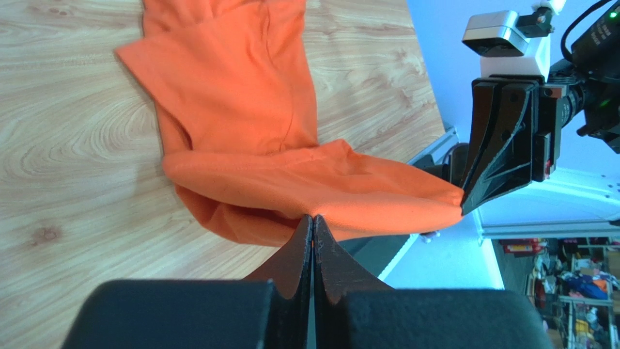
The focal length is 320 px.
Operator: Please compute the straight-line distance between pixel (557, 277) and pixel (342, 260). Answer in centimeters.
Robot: Roughly 581.0 cm in a straight line.
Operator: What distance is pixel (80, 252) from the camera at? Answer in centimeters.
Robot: About 22.5 cm.
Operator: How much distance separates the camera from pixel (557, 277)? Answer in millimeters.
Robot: 4492 mm from the camera.
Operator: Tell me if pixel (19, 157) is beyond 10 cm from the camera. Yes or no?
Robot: yes
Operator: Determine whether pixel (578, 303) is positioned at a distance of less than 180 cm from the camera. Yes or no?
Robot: no
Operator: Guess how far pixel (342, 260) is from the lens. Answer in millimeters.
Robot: About 87 mm from the camera.
